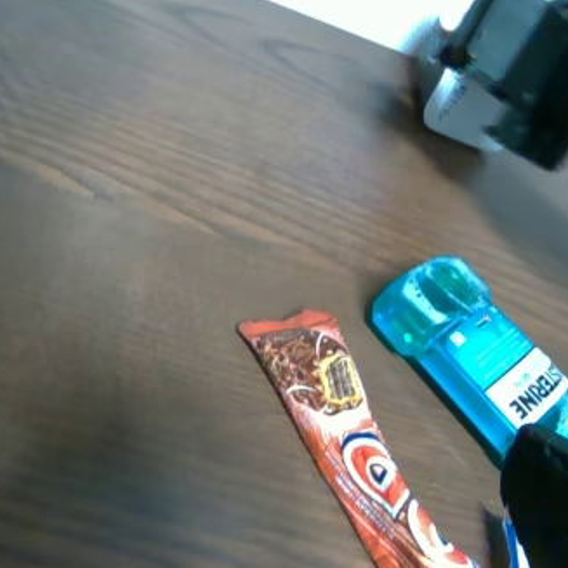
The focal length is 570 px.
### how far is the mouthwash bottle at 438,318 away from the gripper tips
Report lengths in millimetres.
223 millimetres.

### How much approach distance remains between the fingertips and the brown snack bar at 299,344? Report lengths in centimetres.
15.2 centimetres.

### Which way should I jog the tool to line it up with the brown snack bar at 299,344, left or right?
Right.

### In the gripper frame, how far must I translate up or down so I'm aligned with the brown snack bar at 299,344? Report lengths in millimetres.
83 millimetres down.

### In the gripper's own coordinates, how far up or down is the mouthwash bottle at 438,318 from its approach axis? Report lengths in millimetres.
84 millimetres down.

